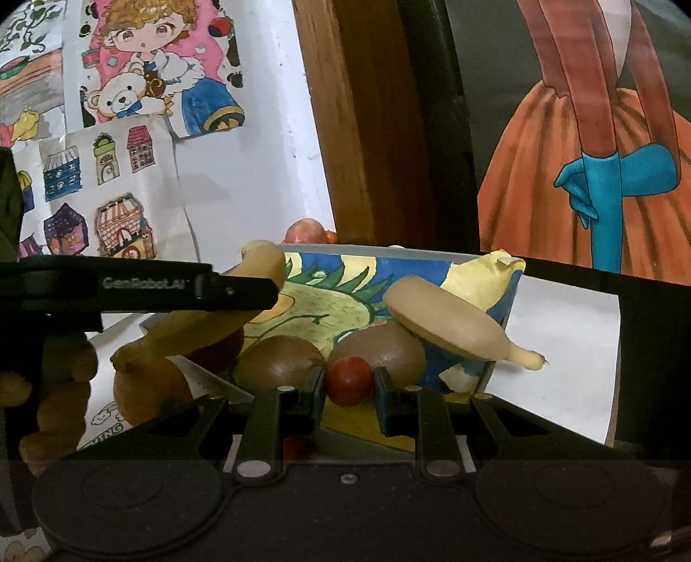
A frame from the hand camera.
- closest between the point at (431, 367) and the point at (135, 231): the point at (431, 367)
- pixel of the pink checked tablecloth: not in frame
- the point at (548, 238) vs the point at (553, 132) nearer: the point at (553, 132)
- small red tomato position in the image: (349, 380)
